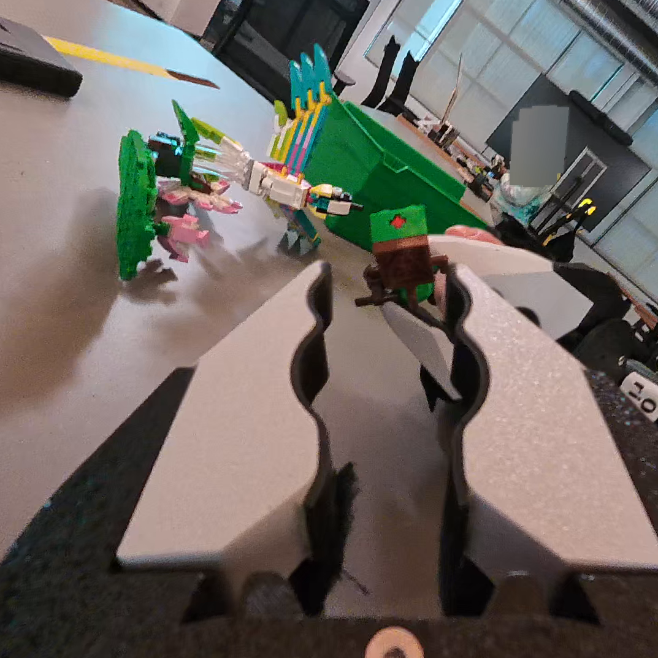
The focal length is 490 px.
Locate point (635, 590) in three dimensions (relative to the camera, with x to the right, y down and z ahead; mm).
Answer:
(38, 32, 56)

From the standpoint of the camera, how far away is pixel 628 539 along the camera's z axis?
2.40 inches

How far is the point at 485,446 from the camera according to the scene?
0.076 m

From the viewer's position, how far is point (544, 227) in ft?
10.791

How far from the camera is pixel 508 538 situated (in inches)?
2.56

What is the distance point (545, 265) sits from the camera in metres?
0.188

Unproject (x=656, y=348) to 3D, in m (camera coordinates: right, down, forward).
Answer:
(2.217, 0.139, 3.036)

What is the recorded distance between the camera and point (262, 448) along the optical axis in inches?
3.14

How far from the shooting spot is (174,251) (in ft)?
0.972

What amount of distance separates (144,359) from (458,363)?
0.572 ft

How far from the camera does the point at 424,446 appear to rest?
1.055 feet

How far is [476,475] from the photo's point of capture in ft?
0.235

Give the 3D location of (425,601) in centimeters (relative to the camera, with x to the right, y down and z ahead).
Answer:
(4.7, 12.4, 22.2)
